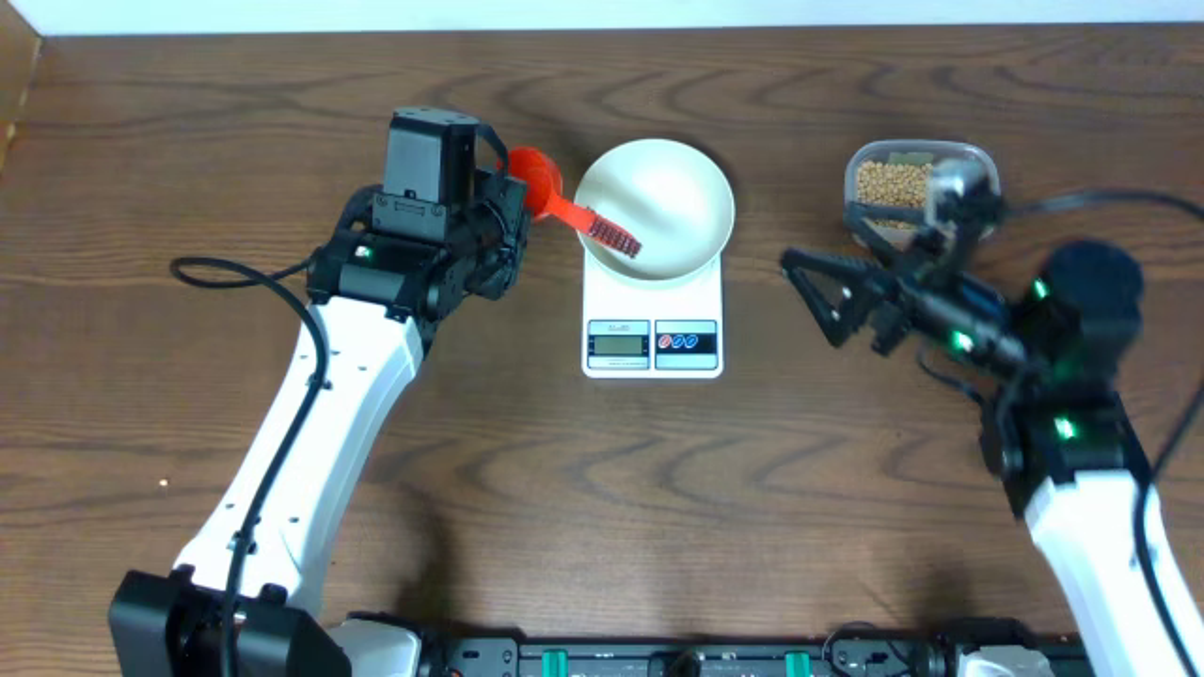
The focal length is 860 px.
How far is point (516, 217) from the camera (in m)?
0.679
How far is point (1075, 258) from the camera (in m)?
0.526
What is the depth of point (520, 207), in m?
0.676
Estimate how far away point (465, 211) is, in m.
0.644
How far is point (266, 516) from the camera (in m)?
0.433
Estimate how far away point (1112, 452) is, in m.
0.528
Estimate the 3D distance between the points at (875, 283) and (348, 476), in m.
0.359
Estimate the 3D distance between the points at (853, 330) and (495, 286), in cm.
28.4
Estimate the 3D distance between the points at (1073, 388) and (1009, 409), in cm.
4.1
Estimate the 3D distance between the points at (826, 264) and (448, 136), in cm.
27.6
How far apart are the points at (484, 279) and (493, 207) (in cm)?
6.1
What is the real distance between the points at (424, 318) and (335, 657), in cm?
20.0
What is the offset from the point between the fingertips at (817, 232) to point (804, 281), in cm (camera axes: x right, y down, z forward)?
-2.0, 4.1, -3.9
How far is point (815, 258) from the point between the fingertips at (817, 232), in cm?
6.2
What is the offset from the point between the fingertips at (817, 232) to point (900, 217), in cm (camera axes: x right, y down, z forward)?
6.6, -1.2, 0.3
